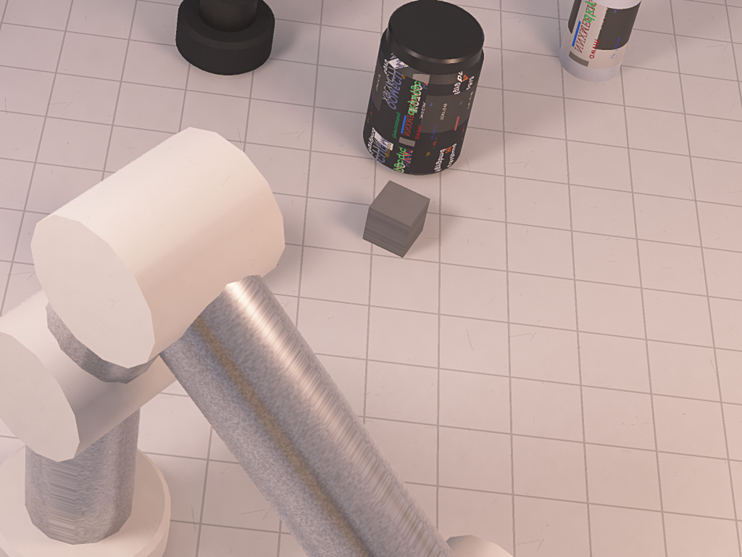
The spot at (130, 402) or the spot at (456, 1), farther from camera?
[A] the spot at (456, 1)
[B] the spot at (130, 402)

A

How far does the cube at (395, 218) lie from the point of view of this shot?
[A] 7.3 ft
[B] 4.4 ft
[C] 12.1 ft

B

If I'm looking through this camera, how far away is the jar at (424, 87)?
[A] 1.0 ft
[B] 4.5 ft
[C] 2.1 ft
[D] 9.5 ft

B

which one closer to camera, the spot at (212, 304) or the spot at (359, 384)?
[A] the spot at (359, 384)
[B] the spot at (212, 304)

B

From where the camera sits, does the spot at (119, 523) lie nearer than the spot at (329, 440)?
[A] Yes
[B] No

B

